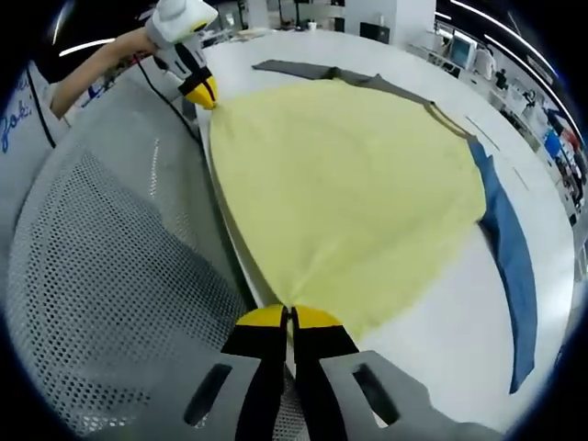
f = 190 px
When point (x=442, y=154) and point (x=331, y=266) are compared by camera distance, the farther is point (x=442, y=154).
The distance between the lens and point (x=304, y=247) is 0.151 meters.
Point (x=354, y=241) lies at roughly 0.150 meters from the camera.
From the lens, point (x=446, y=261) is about 0.133 meters away.
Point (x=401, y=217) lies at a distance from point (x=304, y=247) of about 0.093 meters.
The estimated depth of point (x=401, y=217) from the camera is 0.157 meters.
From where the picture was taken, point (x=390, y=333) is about 0.115 meters away.
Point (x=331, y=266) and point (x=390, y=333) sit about 0.073 meters from each other.
